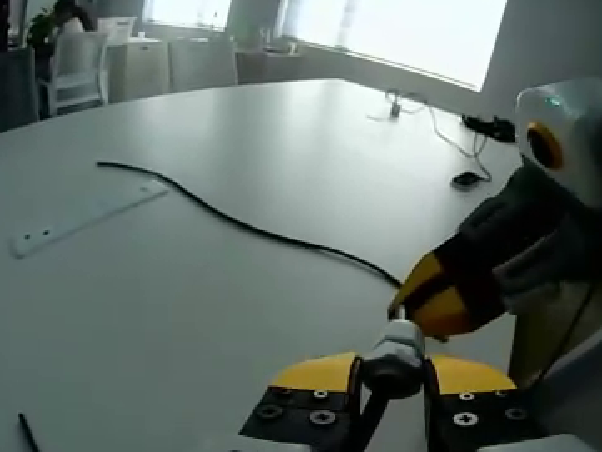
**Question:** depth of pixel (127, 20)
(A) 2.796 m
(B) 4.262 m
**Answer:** A

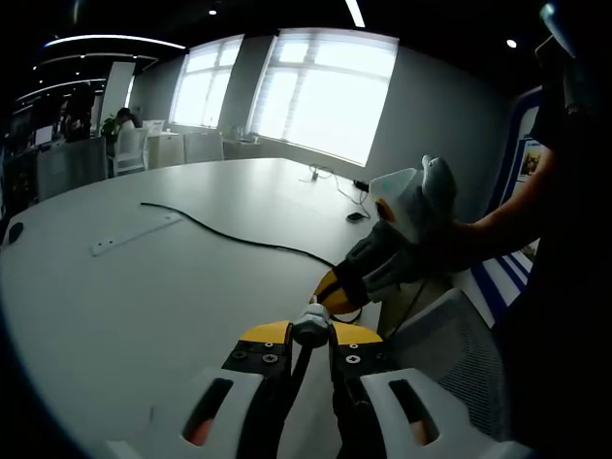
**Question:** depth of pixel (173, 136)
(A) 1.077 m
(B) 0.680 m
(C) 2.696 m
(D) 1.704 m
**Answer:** C

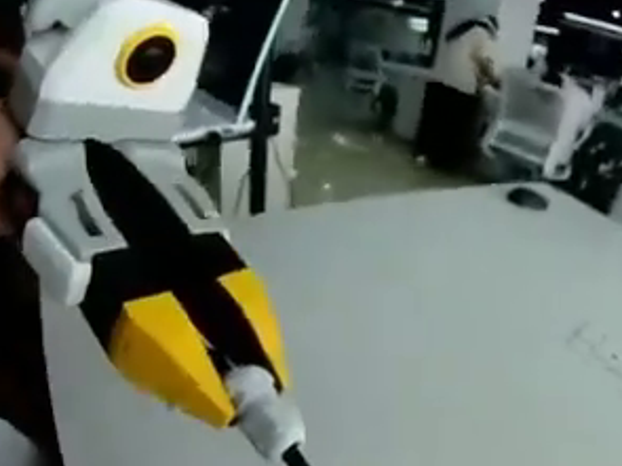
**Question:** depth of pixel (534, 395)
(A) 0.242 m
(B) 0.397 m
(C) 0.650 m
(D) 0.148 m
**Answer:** B

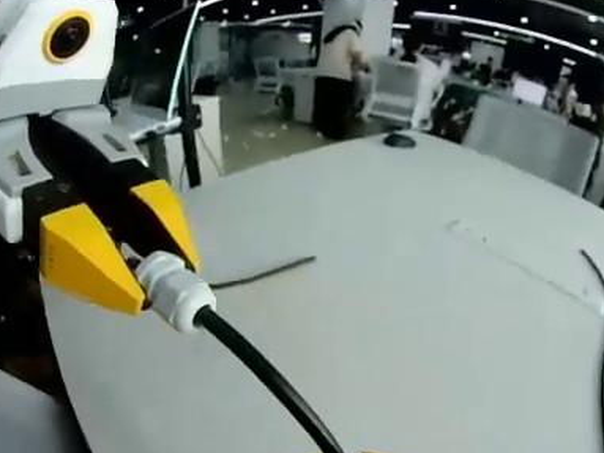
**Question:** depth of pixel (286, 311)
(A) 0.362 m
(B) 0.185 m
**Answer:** A

